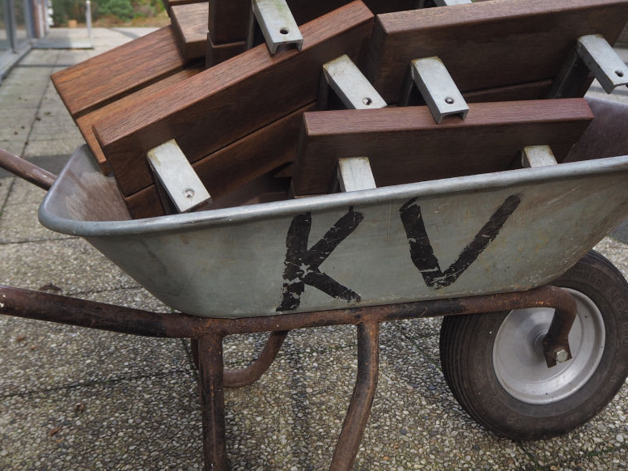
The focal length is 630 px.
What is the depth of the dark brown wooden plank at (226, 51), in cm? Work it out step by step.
Endpoints: (206, 49), (246, 49)
Actual span ≈ 10.2 cm
Span in the image = 246 - 206 = 40 px
Distance = focal length * actual span / span in the image = 630 * 10.2 / 40 = 160.7 cm
